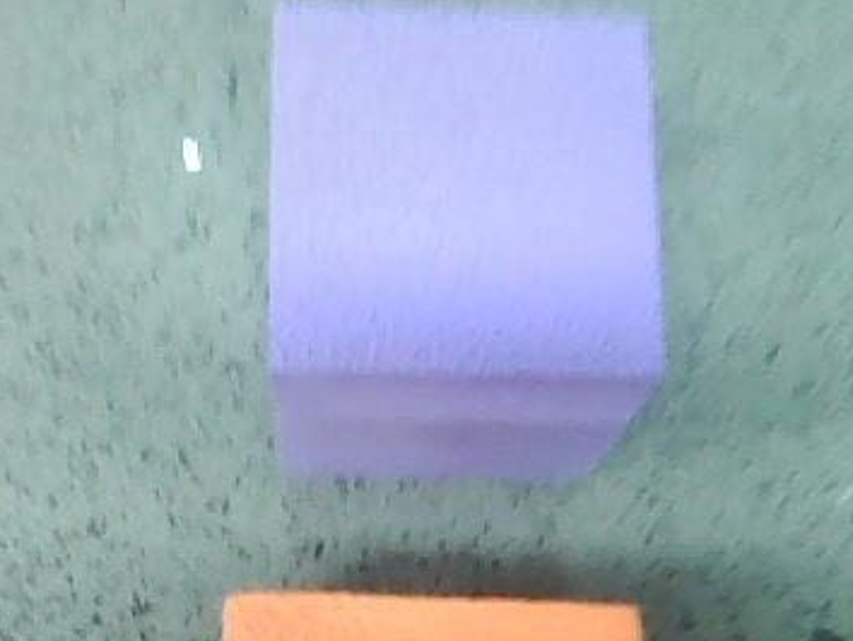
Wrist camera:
With the gripper opened to 11 cm, will the purple cube at x=466, y=244 fit between the fingers? Answer yes or no.

yes

I'd like the distance from the camera to the purple cube at x=466, y=244. Reply in plain English.

The depth of the purple cube at x=466, y=244 is 18 cm.

